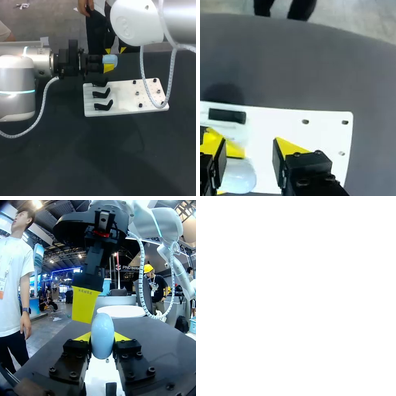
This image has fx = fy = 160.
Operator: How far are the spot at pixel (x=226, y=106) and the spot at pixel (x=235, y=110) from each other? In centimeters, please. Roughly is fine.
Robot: About 3 cm, straight-line.
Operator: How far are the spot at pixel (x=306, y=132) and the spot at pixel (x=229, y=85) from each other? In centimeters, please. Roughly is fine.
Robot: About 16 cm, straight-line.
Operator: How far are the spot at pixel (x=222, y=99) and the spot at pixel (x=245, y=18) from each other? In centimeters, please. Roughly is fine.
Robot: About 17 cm, straight-line.
